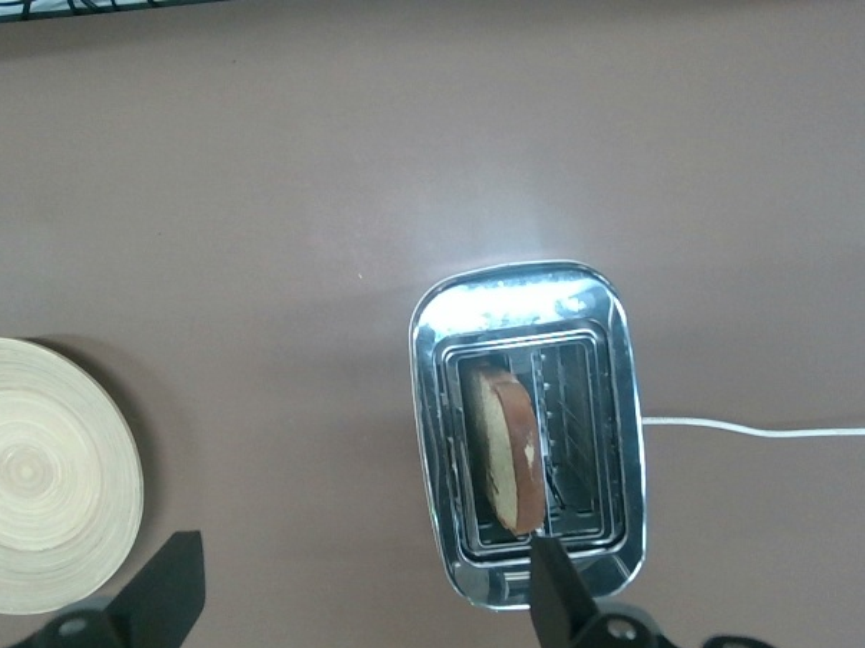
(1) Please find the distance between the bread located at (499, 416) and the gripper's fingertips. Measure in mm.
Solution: Roughly 201mm.
